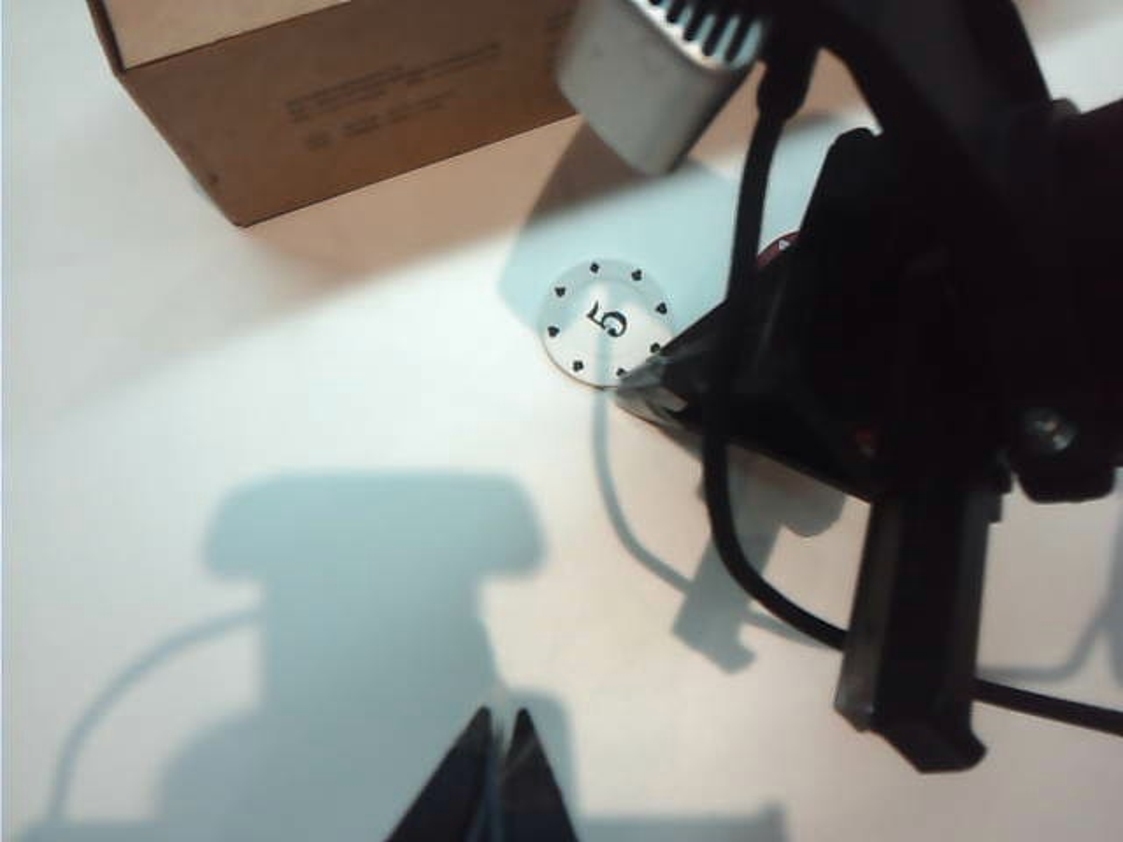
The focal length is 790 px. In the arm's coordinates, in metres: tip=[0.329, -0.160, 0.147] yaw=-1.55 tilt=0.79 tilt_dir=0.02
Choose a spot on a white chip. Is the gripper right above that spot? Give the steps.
White chip: at (606, 311)
Going straight down, the gripper lands at: (540, 695)
Error right in the image ≈ 0.016 m
Error up in the image ≈ 0.107 m
Image right, in the arm's axes = (cos(yaw), sin(yaw)) = (cos(-1.55), sin(-1.55)) = (0.021, -1.000)
Image up, in the arm's axes = (-sin(yaw), cos(yaw)) = (1.000, 0.021)
Move = error right × image right + error up × image up = 0.016 × (0.021, -1.000) + 0.107 × (1.000, 0.021) = (0.107, -0.014) m
Goal = tip + move = (0.329, -0.160) + (0.107, -0.014) = (0.436, -0.174) m
Distance to move = √(0.107² + (-0.014)²) = 0.108 m
Lined up (within 0.02 m)? 0.108 ≥ 0.02, so no
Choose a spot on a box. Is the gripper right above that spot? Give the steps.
Box: at (293, 104)
Going straight down, the gripper lands at: (540, 695)
Error right in the image ≈ -0.064 m
Error up in the image ≈ 0.141 m
Image right, in the arm's axes = (cos(yaw), sin(yaw)) = (cos(-1.55), sin(-1.55)) = (0.021, -1.000)
Image up, in the arm's axes = (-sin(yaw), cos(yaw)) = (1.000, 0.021)
Move = error right × image right + error up × image up = -0.064 × (0.021, -1.000) + 0.141 × (1.000, 0.021) = (0.140, 0.067) m
Goal = tip + move = (0.329, -0.160) + (0.140, 0.067) = (0.469, -0.093) m
Distance to move = √(0.140² + 0.067²) = 0.155 m
Lined up (within 0.02 m)? 0.155 ≥ 0.02, so no
